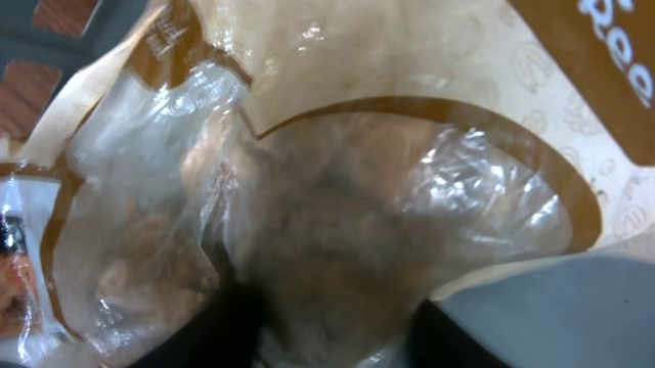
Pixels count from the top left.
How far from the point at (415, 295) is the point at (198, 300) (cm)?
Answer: 5.9 cm.
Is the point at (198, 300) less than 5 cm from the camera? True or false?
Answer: False.
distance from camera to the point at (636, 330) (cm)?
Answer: 9.5 cm.
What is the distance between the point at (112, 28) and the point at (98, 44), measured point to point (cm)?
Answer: 0.6 cm.
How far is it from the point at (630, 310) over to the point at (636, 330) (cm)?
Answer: 0.7 cm.
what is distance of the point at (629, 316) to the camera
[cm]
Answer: 9.4 cm.
